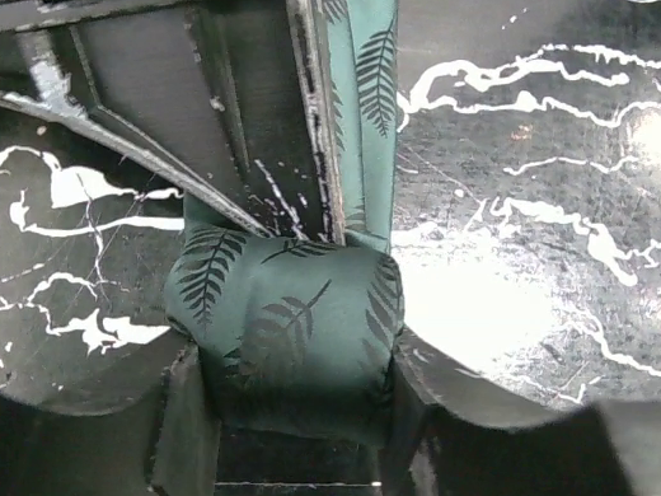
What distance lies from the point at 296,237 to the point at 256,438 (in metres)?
0.065

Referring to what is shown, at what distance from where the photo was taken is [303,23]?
3.51 inches

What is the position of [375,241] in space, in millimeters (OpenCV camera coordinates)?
(13, -2, 141)

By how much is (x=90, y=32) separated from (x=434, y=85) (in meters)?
0.117

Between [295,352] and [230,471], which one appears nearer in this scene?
[295,352]

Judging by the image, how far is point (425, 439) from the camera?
71 mm

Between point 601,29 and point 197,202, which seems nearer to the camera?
point 197,202

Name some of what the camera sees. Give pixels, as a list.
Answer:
- green tie (287, 332)

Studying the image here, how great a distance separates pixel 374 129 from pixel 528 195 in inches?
2.46

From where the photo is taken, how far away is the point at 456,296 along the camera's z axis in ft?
0.532

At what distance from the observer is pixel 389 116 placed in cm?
15.0

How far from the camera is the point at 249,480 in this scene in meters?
0.145

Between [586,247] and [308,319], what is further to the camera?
[586,247]

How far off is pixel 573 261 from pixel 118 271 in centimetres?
14.9

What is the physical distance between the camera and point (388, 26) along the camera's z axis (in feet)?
0.495

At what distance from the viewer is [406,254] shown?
16.3cm

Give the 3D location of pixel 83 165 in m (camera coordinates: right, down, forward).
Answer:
(-0.080, -0.027, 0.157)

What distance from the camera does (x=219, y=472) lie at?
105 mm
